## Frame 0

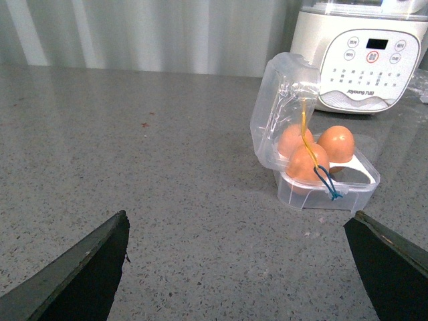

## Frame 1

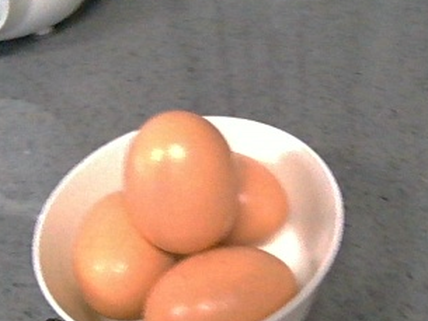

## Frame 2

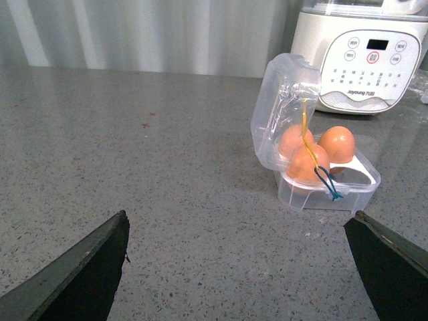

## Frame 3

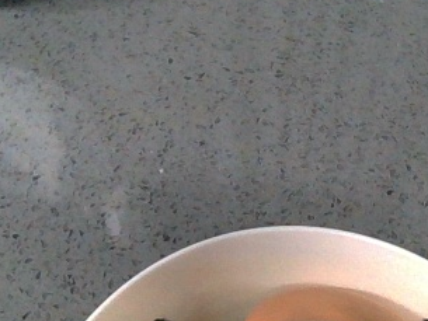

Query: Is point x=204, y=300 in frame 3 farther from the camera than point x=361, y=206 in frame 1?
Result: nope
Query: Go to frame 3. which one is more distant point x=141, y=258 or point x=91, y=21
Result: point x=91, y=21
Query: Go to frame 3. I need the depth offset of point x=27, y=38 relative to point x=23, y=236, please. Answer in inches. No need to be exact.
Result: 3 inches
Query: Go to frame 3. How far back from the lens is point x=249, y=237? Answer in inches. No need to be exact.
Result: 5 inches
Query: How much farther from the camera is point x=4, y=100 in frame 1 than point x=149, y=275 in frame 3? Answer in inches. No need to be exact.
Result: 10 inches
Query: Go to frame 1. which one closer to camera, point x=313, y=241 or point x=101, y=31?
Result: point x=313, y=241
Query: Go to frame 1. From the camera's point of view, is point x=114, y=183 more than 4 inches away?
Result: yep
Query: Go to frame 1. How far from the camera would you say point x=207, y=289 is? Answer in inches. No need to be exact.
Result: 7 inches
